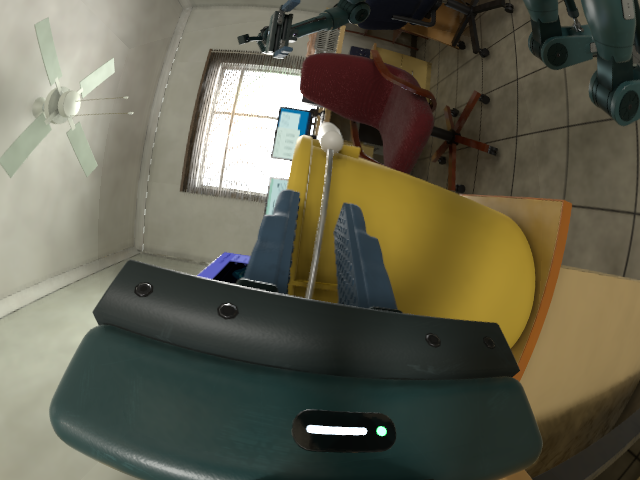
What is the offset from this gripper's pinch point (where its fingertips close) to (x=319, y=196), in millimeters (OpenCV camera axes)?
(1, -16, 45)

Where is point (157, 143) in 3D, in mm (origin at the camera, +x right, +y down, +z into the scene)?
(-1686, -1001, 2480)

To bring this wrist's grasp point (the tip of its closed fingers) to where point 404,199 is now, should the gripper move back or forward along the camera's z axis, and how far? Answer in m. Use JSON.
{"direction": "forward", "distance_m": 0.070}

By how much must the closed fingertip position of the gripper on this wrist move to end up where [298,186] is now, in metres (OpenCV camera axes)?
(-0.013, -0.021, 0.037)

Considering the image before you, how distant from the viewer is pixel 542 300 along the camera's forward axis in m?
0.223

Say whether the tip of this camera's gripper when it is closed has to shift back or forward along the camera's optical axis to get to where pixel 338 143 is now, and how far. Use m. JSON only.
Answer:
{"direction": "forward", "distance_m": 0.054}

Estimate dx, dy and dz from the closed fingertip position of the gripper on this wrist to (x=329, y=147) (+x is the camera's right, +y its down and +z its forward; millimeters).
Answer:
(8, -55, 54)

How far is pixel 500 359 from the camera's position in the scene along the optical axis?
0.207ft

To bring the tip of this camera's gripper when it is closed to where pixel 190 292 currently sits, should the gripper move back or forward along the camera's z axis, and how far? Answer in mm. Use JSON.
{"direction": "back", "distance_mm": 93}

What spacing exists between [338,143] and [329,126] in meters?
0.033

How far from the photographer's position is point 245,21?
7.652ft

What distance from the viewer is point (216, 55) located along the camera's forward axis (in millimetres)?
2378

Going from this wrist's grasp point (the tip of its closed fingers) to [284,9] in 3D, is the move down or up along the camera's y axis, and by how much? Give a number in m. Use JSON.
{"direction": "up", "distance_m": 0.526}

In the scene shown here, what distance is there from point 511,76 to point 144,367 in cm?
176.1

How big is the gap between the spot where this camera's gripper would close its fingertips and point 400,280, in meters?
0.086

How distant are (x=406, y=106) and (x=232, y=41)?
7.363 ft

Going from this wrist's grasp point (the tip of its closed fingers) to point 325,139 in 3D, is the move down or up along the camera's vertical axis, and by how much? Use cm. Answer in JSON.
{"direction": "up", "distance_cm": 6.1}

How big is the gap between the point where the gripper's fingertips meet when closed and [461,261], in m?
0.137

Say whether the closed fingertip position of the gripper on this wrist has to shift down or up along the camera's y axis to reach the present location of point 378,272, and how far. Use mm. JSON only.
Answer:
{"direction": "down", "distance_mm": 27}

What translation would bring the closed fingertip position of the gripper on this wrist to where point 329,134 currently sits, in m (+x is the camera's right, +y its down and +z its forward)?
(0.008, -0.065, 0.052)
